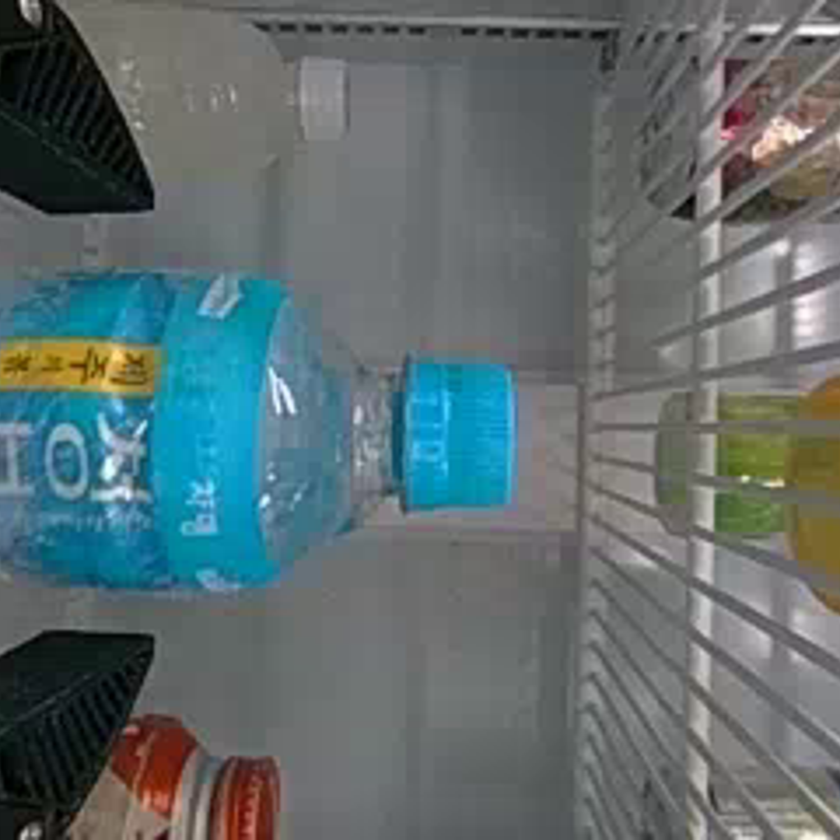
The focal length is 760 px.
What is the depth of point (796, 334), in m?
0.447
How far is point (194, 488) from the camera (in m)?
0.130
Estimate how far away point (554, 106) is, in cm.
43.5
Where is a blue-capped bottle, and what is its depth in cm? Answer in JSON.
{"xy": [113, 428], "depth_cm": 12.7}
